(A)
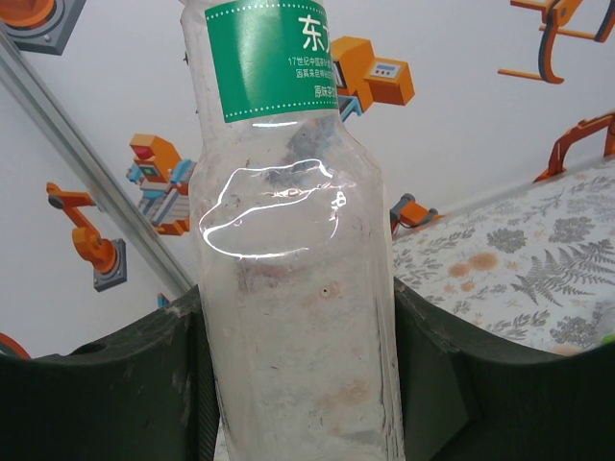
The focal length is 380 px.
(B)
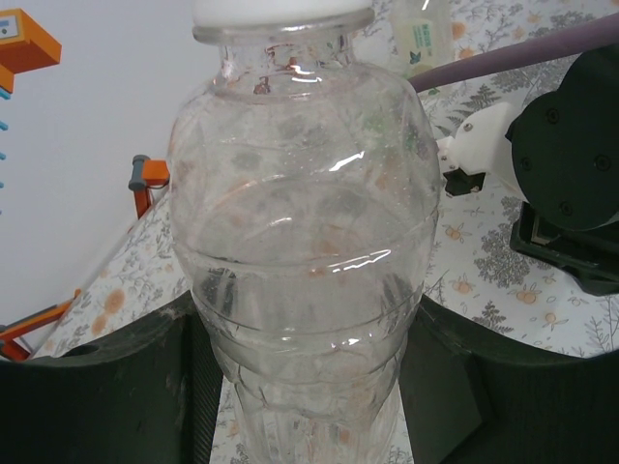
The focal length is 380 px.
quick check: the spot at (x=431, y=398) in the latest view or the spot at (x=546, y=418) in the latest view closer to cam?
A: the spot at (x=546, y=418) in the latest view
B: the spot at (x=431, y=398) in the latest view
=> A: the spot at (x=546, y=418) in the latest view
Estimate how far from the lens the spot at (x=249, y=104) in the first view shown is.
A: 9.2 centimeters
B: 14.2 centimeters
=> A: 9.2 centimeters
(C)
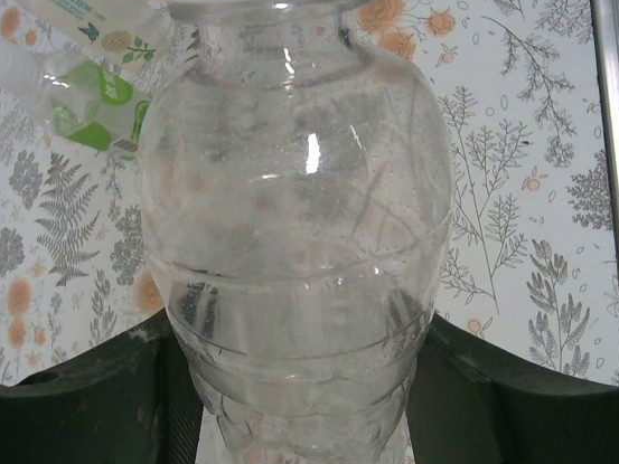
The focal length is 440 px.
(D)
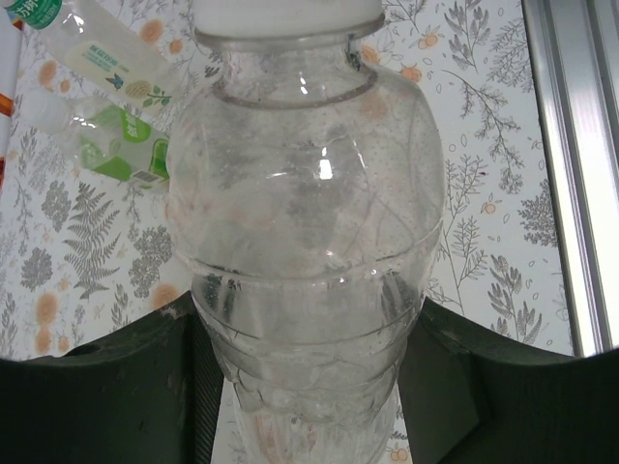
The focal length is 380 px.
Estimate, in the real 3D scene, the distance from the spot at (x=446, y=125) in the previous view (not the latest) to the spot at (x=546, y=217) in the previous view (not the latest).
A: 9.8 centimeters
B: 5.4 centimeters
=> A: 9.8 centimeters
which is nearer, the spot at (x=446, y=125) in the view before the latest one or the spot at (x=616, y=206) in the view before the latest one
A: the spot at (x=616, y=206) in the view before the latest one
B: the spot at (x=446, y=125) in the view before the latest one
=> A: the spot at (x=616, y=206) in the view before the latest one
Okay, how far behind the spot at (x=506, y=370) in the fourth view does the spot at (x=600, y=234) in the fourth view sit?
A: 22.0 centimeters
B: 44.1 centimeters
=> A: 22.0 centimeters
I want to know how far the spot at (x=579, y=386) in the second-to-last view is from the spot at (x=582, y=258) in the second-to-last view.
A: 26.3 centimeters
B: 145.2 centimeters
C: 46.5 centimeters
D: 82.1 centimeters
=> A: 26.3 centimeters
